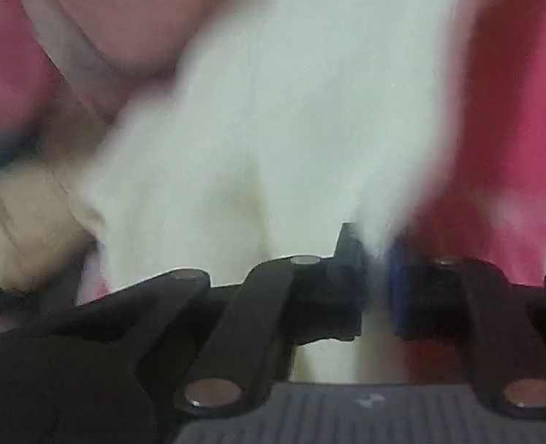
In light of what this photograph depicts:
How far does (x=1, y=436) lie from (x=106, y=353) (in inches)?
0.84

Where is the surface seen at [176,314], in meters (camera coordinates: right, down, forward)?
(-0.016, 0.015, 0.086)

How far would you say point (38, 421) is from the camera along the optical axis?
0.061m

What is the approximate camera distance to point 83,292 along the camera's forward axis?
0.604m

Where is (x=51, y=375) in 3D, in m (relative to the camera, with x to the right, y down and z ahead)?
(-0.031, 0.022, 0.069)

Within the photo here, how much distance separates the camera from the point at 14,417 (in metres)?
0.061

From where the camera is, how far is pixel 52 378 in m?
0.068

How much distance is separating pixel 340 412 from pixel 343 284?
0.034 metres

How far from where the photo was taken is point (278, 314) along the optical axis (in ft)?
0.280

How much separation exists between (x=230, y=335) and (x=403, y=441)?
31mm

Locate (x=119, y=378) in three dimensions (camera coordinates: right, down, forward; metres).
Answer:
(-0.021, 0.021, 0.070)

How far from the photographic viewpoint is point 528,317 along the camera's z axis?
0.253 ft

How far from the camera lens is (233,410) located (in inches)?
2.58

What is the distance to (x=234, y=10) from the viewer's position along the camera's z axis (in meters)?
0.418

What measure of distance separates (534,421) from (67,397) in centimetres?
5.9

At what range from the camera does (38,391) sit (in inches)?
2.58
